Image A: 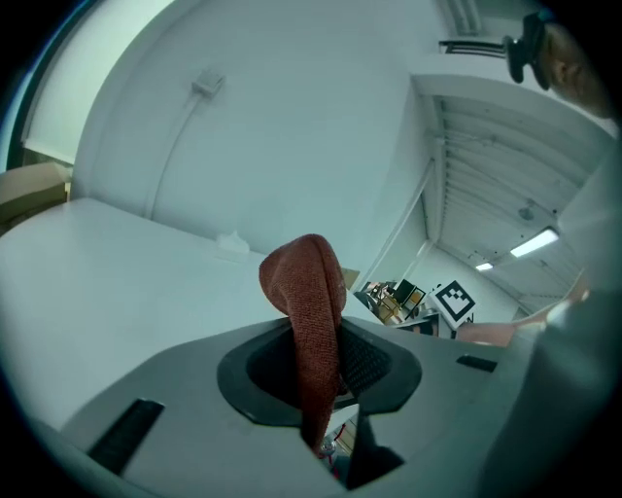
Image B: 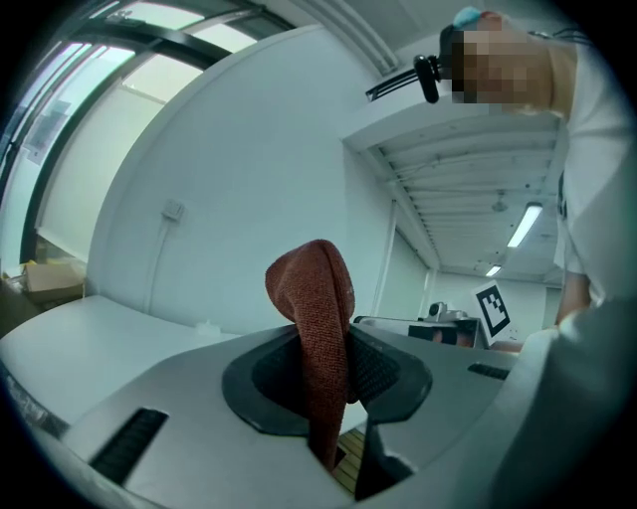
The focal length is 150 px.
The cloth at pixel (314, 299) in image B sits 9.0 centimeters from the camera.
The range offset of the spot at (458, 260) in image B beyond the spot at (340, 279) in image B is 296.4 centimeters.
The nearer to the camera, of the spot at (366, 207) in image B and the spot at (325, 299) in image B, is the spot at (325, 299) in image B.
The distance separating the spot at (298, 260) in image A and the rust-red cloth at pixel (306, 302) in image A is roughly 2.8 centimeters.
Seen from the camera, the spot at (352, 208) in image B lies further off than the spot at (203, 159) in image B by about 70.6 centimeters.
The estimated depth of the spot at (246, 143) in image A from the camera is 44.8 centimeters.
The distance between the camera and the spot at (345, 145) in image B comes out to 118.9 centimeters.
